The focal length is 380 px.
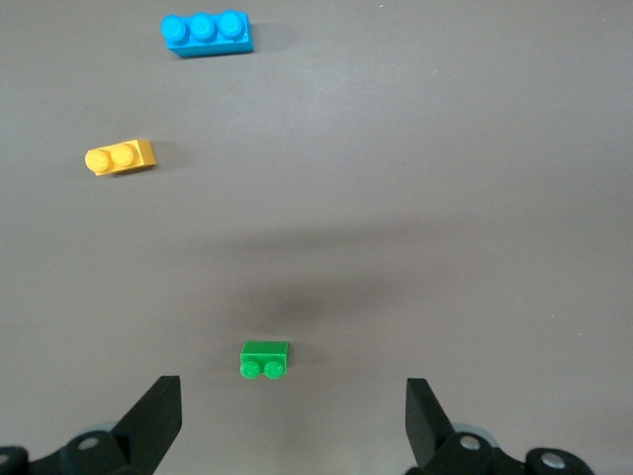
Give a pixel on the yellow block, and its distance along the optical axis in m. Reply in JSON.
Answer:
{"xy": [121, 157], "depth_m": 0.453}

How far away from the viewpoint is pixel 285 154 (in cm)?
50.5

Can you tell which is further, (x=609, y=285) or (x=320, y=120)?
(x=609, y=285)

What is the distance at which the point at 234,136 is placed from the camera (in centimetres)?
49.8

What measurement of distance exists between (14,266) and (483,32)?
27.71 inches

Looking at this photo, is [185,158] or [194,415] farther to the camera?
[194,415]

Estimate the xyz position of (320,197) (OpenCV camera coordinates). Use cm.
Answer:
(0.2, -6.0, 51.9)

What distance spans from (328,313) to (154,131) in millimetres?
343

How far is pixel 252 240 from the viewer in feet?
1.751

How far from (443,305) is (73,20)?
0.609 meters

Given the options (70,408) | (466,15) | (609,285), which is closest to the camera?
(466,15)

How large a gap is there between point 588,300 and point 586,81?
30.7 cm

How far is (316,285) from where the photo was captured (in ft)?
1.808

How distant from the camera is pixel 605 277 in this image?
553 millimetres

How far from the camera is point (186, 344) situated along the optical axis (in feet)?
1.881

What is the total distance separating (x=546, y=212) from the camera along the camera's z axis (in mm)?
527

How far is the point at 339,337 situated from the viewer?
573mm

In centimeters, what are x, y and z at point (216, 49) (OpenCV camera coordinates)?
(-12.5, -23.2, 46.1)
